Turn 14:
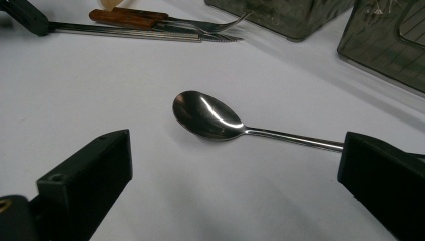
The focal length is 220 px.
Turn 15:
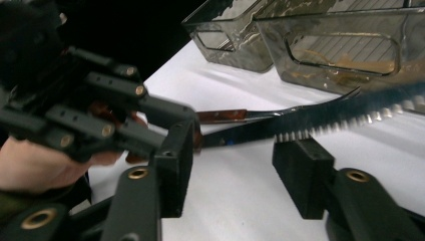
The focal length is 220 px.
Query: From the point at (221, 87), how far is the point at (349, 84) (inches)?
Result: 6
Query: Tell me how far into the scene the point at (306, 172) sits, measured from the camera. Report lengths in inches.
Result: 3
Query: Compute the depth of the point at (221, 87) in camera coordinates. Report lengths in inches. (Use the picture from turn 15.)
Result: 12
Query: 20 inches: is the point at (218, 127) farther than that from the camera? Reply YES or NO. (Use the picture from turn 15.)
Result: NO.
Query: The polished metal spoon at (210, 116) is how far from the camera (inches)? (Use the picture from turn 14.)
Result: 6
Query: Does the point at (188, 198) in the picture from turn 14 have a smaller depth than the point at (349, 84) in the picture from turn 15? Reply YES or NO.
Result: YES.
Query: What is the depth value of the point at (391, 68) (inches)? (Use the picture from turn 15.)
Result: 5
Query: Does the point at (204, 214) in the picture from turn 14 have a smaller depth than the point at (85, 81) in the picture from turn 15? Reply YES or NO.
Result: YES.
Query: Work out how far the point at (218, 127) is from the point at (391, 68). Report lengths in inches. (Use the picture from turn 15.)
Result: 6
